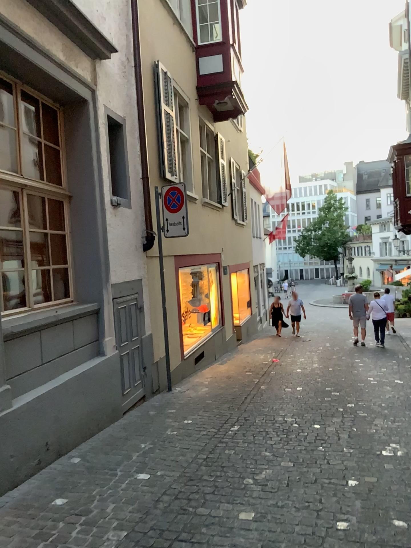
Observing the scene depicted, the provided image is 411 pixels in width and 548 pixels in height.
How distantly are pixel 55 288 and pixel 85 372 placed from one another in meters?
0.96

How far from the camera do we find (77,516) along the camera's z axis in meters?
3.06

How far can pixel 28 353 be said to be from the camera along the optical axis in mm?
3883

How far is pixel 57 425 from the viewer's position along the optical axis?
13.5 ft

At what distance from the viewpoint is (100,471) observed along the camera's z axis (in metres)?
3.81

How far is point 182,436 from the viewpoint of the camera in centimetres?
466

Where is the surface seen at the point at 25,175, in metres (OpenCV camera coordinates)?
(-1.83, -0.95, 4.68)

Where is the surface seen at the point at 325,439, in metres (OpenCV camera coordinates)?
(1.17, 1.66, 4.44)

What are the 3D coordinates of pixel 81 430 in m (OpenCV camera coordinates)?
(-1.22, 1.61, 4.53)

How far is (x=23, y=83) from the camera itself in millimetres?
4566

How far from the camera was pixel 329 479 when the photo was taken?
11.5 ft

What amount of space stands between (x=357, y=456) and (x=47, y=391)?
9.09ft

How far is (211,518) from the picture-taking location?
299 centimetres

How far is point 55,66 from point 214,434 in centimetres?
398

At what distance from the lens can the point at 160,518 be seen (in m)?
3.02
